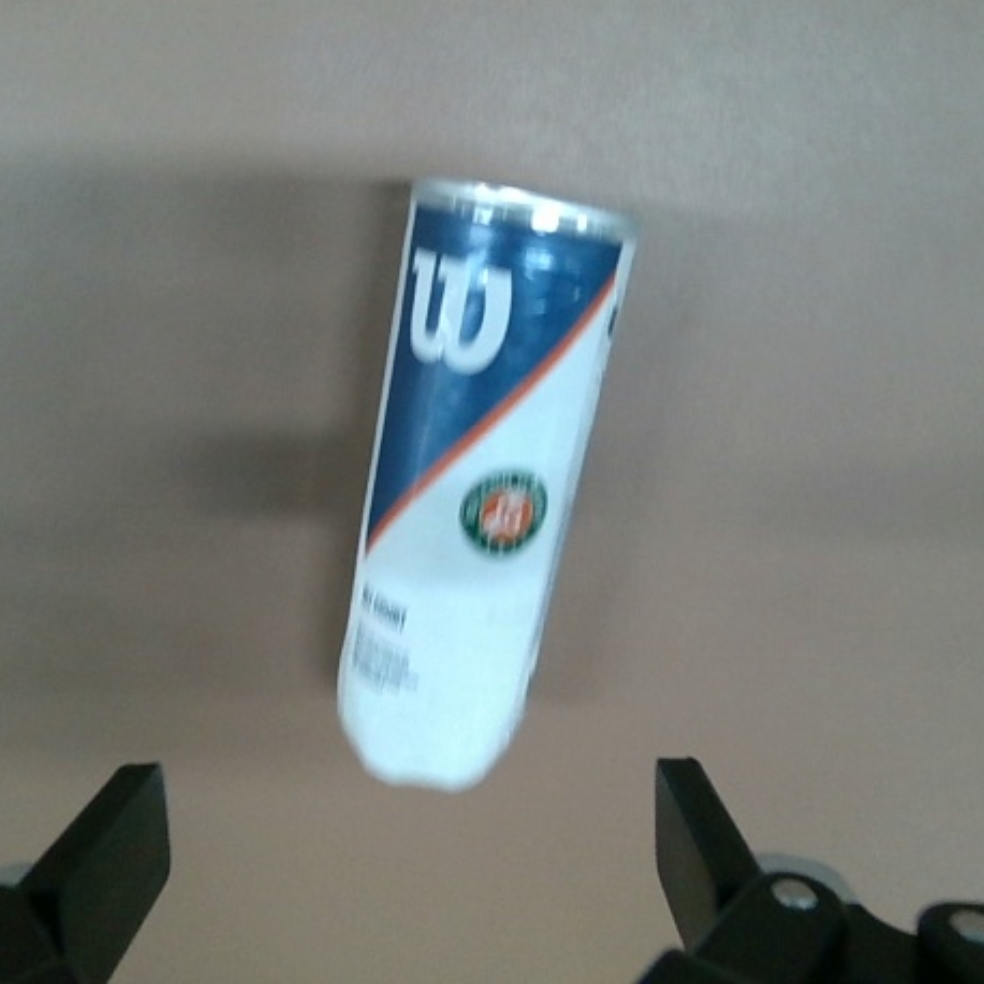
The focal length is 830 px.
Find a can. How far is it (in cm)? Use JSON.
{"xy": [512, 273], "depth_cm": 23.8}
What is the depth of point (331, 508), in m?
0.338
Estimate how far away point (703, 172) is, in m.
0.291
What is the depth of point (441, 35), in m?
0.277
